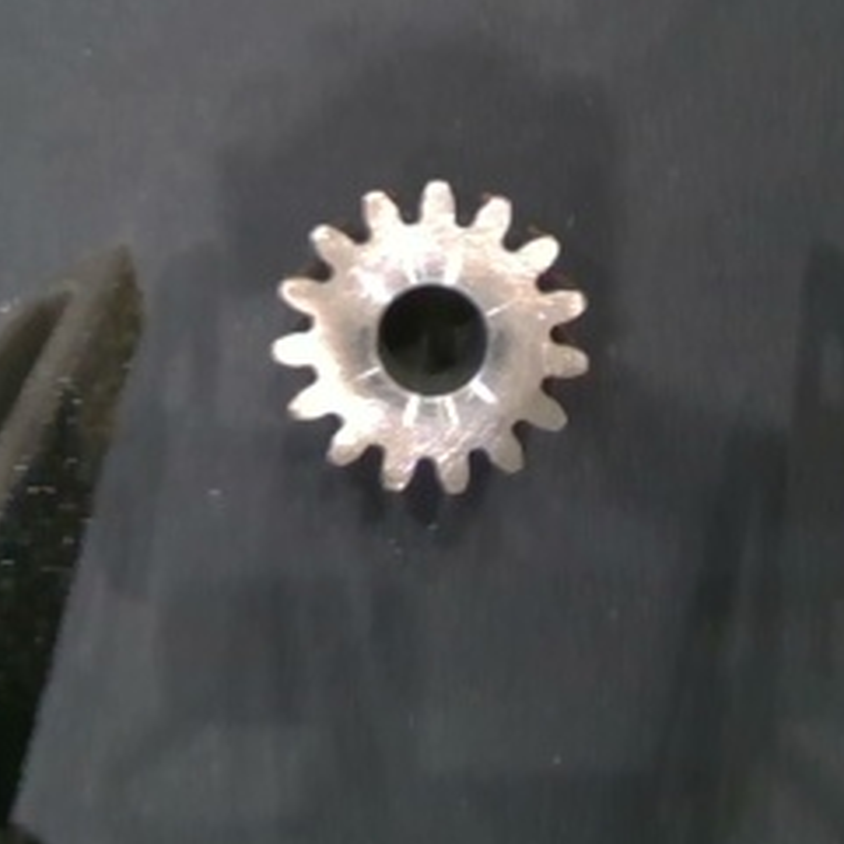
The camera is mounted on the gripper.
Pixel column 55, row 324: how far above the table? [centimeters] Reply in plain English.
Measured up from the table, pixel column 55, row 324 is at 6.5 cm.
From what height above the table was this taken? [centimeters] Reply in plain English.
The camera is 17.5 cm above the table.
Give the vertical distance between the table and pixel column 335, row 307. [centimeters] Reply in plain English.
Relative to the table, the height of pixel column 335, row 307 is 1.6 cm.
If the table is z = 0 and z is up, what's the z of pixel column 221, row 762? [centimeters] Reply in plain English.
Relative to the table, the height of pixel column 221, row 762 is 0.0 cm.
